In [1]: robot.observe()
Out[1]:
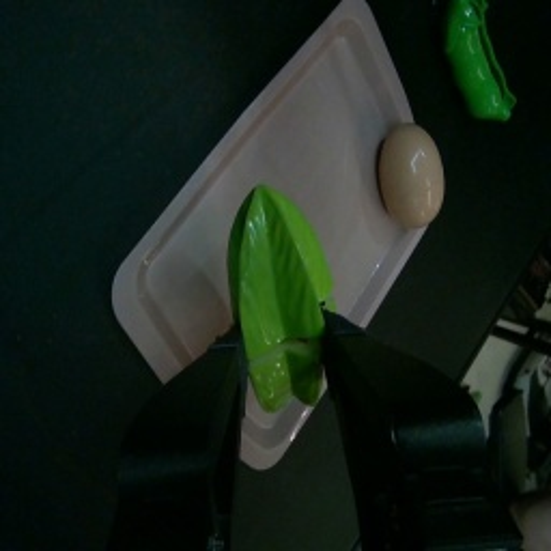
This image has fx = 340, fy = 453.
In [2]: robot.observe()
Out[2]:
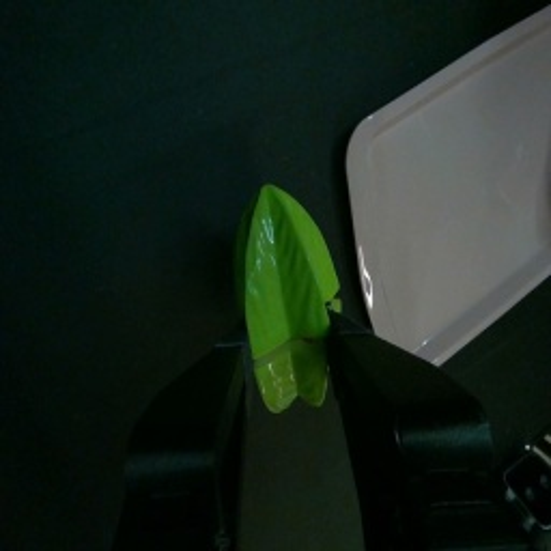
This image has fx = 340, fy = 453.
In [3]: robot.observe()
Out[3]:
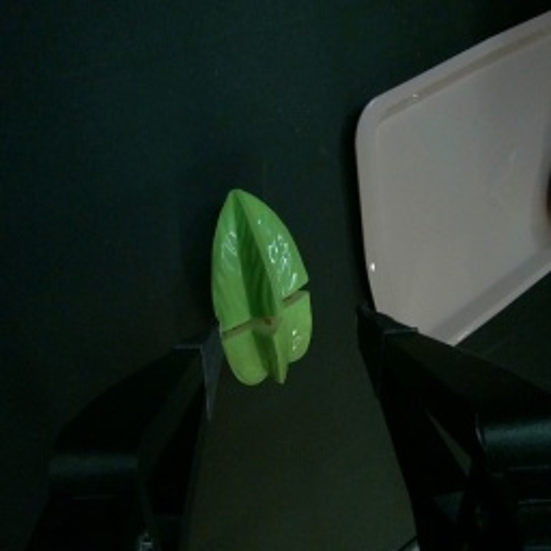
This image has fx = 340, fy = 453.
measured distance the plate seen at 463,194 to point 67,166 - 0.243 m.
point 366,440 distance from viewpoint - 0.244 m.
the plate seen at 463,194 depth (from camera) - 0.239 m.
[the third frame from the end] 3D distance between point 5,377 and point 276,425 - 0.152 m.
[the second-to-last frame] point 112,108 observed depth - 0.145 m.
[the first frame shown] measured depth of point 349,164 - 0.230 m.
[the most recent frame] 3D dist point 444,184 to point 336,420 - 0.142 m.
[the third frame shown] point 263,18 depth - 0.164 m.
